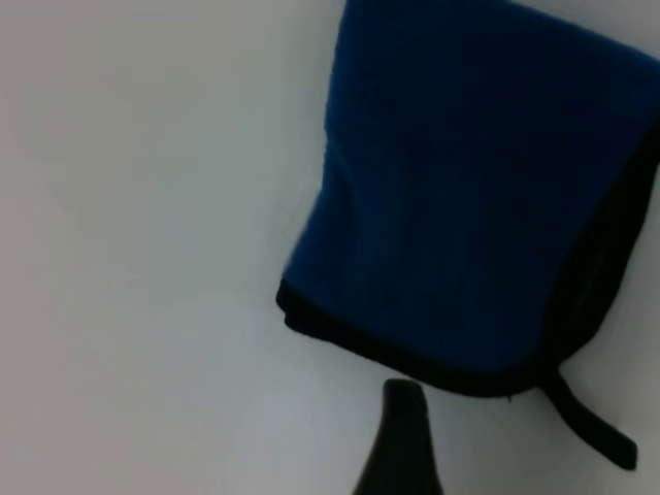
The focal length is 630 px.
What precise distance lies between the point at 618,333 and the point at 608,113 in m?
0.08

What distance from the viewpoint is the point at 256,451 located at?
23.2 cm

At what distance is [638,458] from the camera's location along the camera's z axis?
9.15 inches

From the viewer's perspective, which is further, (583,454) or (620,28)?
(583,454)

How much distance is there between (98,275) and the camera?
0.720ft

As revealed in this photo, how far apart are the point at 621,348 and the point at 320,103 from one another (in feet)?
0.45

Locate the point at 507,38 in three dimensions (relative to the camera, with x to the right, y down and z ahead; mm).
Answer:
(57, -67, 198)

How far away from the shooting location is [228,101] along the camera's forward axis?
209 millimetres

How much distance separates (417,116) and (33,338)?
153mm

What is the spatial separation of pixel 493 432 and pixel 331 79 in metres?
0.14

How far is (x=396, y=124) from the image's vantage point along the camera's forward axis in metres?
0.20

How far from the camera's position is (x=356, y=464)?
0.23 metres

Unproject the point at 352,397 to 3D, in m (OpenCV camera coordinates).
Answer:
(0.010, 0.053, 0.228)

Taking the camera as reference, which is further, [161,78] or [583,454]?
[583,454]

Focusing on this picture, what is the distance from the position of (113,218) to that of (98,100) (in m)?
0.04

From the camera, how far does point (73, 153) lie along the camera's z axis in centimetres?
21.2

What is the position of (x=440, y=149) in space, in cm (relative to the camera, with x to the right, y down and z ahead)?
(3.8, -3.4, 20.4)

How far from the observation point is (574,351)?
0.22 meters

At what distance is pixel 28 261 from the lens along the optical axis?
0.22 m

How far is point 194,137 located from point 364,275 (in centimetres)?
7.3
